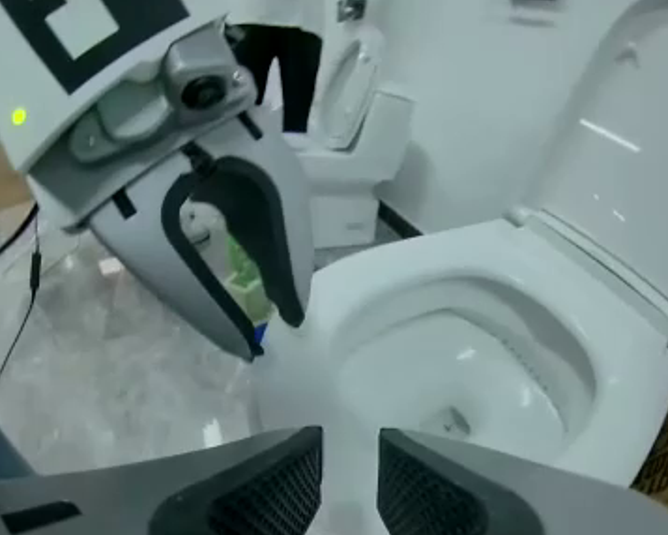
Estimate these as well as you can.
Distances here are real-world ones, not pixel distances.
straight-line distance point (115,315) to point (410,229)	122 centimetres
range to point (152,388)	63 centimetres
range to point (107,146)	9 centimetres
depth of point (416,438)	9 centimetres
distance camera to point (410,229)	129 centimetres
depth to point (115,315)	80 centimetres
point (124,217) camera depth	11 centimetres
